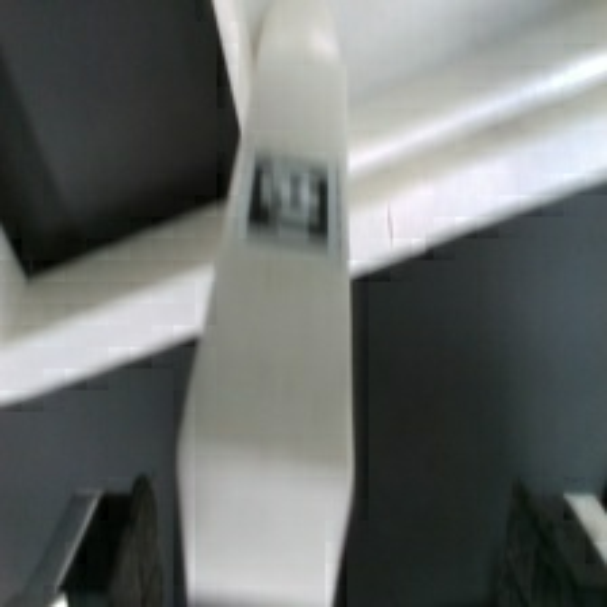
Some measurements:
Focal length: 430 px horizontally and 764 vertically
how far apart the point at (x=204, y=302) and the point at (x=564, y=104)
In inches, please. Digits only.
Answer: 7
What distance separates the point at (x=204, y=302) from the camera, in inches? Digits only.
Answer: 8
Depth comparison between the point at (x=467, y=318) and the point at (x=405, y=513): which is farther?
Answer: point at (x=405, y=513)
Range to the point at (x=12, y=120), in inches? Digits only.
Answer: 8
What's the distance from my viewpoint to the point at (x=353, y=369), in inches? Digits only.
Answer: 10
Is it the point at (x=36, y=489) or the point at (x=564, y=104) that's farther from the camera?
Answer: point at (x=36, y=489)
